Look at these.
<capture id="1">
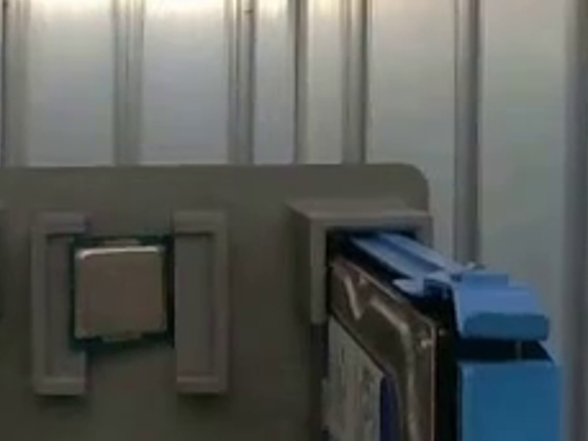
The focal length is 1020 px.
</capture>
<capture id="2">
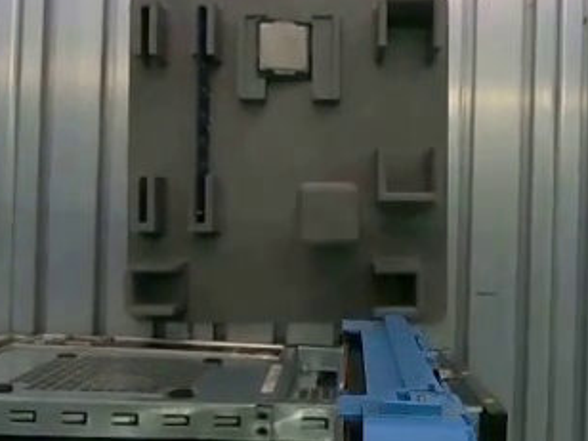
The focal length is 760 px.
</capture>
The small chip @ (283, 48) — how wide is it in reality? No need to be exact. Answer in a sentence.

The estimated width of the small chip @ (283, 48) is 3 centimetres.

